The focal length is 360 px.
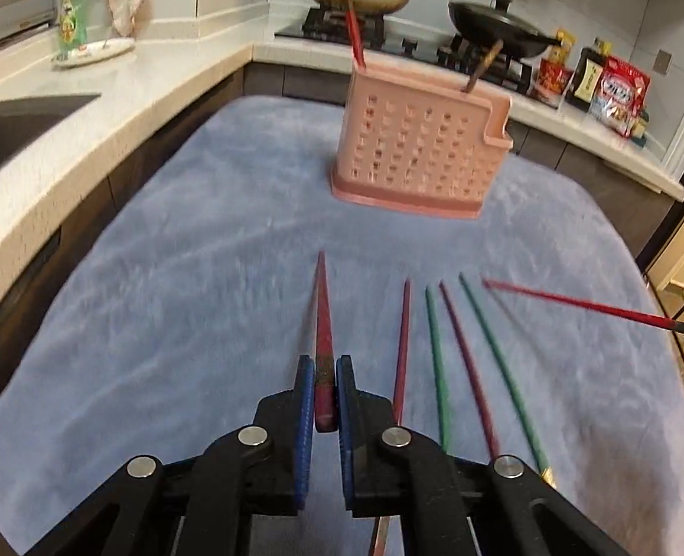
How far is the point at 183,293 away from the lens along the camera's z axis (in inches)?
10.49

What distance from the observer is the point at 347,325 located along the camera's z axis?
279 millimetres

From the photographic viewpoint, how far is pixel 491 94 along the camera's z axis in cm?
35.1

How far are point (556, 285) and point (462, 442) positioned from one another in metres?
0.24

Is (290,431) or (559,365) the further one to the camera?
(559,365)

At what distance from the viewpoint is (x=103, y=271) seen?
0.26 meters

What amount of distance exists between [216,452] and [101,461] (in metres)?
0.18

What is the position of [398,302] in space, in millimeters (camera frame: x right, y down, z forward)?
(48, 20, 305)

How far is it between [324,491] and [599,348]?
0.32 meters

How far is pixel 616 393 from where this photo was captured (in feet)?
0.91

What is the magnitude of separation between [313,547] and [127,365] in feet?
0.56

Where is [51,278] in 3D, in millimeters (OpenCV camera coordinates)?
(-277, 2, 267)

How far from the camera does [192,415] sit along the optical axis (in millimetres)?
206

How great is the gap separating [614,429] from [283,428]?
13.24 inches

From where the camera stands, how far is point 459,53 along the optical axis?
92.0cm

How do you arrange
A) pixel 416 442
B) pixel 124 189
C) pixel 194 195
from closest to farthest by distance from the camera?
pixel 416 442
pixel 194 195
pixel 124 189

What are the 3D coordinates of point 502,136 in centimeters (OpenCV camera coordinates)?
(18.7, -16.1, 36.9)

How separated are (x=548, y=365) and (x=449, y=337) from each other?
0.10 meters

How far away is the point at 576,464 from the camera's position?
22.4cm

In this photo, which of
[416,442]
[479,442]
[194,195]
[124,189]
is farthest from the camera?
[124,189]

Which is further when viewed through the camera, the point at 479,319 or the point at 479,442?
the point at 479,319

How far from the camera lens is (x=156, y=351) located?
229mm

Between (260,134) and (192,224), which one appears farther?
(260,134)
